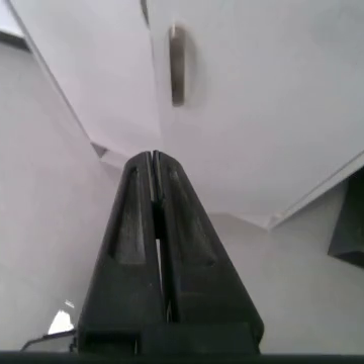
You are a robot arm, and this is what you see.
The spot at pixel x=11, y=260 lies at roughly 0.982 m from the camera.
The spot at pixel x=15, y=294 lies at roughly 0.958 m from the camera.
The range from the camera to the spot at pixel x=353, y=258 is 0.913 m.
The depth of the spot at pixel x=75, y=283 is 0.962 m.
The distance from the camera to the spot at pixel x=65, y=222 is 1.003 m.
Measured point to point, the spot at pixel x=353, y=258 and the spot at pixel x=1, y=320 are 1.003 m apart.
In this image, the depth of the spot at pixel x=84, y=197 is roughly 1.017 m.
